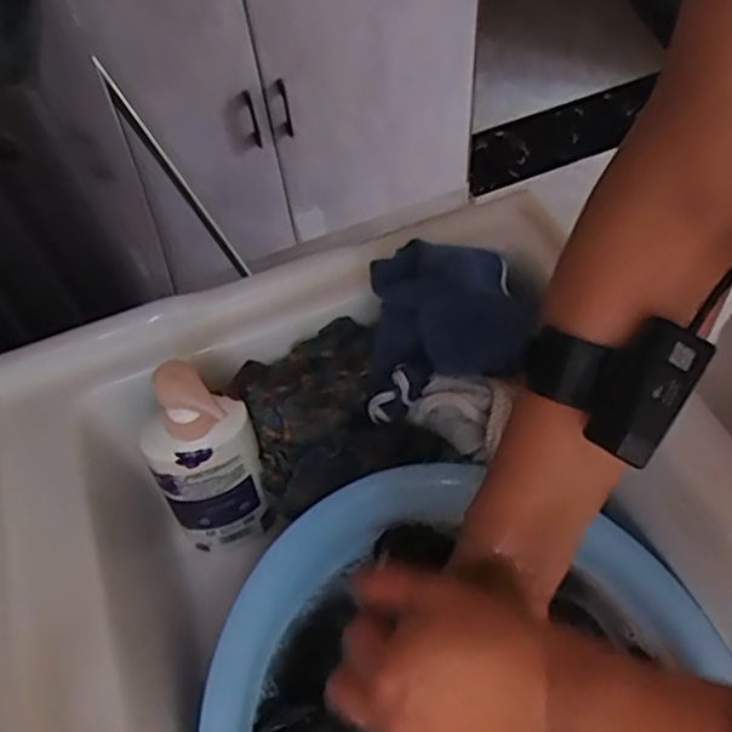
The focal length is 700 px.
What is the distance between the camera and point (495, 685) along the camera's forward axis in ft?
1.05

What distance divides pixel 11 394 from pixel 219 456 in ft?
0.58

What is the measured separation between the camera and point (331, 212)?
1.56 m

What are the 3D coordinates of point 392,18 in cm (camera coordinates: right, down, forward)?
(4.6, -61.0, 122.1)

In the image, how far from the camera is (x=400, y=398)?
21.91 inches

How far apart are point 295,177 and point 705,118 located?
1216 millimetres

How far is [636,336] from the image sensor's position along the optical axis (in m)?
0.35

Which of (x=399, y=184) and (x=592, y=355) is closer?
(x=592, y=355)

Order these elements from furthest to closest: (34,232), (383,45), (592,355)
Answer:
(383,45), (34,232), (592,355)

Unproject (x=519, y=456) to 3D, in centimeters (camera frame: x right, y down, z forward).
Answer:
(8.5, 5.0, 38.5)

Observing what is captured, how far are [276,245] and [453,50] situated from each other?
0.55 meters

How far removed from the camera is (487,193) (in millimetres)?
1769

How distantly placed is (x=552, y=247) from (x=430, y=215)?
1.12 m

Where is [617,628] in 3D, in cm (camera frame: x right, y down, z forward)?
(18.1, 18.9, 50.1)

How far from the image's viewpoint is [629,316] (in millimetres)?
361

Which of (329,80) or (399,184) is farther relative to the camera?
(399,184)

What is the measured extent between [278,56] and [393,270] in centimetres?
81.8

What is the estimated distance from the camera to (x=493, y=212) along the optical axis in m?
0.60

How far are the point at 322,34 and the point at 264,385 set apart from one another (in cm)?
86.1

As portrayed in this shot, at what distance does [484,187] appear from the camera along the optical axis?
5.834 ft

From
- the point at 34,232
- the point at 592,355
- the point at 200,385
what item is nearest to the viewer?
the point at 592,355

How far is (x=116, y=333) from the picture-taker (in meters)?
0.55

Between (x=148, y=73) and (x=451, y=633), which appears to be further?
(x=148, y=73)
